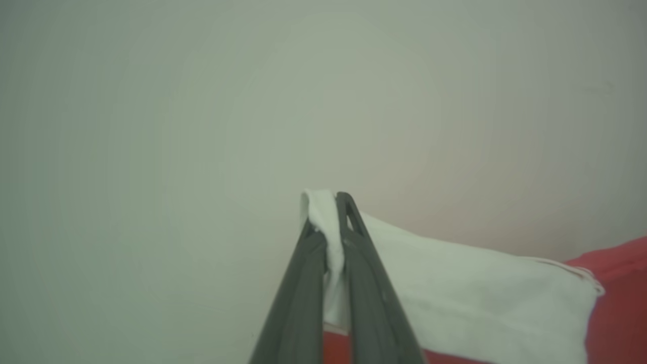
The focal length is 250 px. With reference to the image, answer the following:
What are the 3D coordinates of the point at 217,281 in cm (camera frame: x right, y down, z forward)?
(-10.6, 8.8, 23.8)

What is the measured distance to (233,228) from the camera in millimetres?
252

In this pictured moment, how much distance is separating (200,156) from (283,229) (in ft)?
0.396

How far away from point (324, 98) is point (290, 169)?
3.57 inches

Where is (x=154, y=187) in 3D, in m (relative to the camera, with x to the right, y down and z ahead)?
(-0.159, -0.004, 0.225)

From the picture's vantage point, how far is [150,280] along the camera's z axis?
0.705 feet

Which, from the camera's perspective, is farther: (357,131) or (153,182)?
(357,131)

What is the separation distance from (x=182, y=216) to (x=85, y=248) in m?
0.080

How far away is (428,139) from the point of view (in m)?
0.331

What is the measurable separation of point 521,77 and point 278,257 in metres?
0.406

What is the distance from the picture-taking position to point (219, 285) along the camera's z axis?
9.42 inches

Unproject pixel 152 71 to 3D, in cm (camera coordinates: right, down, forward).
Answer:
(-17.3, -12.2, 23.9)

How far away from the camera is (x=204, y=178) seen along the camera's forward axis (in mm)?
244

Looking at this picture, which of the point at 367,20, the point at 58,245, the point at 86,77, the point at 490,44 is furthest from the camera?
the point at 490,44

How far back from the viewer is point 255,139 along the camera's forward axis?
26.7 centimetres

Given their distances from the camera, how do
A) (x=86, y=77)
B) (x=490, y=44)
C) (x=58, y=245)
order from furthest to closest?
(x=490, y=44) > (x=86, y=77) > (x=58, y=245)

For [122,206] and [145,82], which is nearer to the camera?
[122,206]

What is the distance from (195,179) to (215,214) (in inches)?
1.53

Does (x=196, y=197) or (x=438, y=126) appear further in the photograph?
(x=438, y=126)

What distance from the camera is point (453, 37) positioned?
30.9 cm

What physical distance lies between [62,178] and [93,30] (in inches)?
5.72

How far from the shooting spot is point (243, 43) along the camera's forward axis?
0.849ft

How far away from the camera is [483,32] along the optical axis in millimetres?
311
